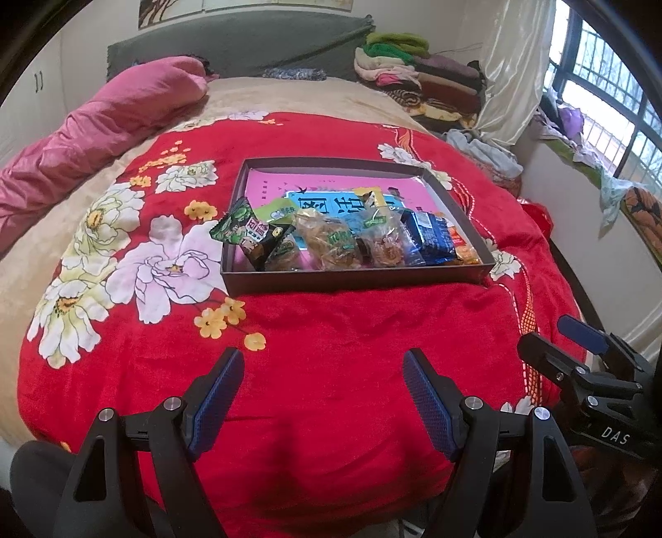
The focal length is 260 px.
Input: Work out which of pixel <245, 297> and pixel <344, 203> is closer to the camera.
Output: Pixel <245, 297>.
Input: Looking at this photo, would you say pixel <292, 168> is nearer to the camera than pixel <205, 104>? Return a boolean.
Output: True
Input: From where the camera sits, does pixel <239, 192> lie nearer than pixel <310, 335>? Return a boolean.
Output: False
